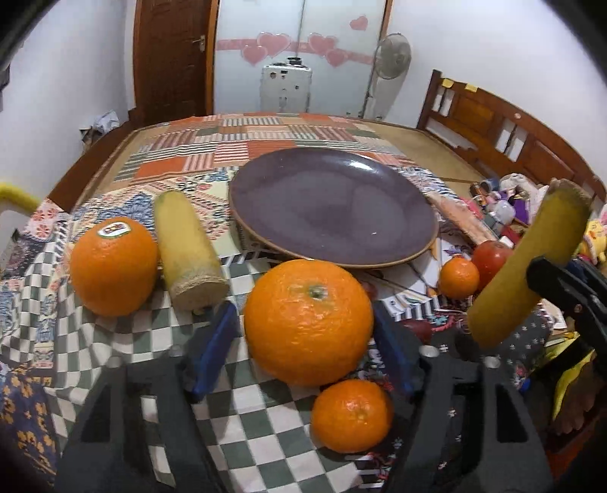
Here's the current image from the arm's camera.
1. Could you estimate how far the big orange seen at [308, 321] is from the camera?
~8.8 cm
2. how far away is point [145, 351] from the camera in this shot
~10.6 cm
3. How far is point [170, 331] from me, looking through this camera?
~12.0 cm
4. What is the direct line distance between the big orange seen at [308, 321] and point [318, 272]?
~2.6 cm
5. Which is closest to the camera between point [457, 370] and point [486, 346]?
Point [457, 370]
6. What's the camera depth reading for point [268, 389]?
~10.5 cm
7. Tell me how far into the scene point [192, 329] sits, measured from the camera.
~12.4 cm
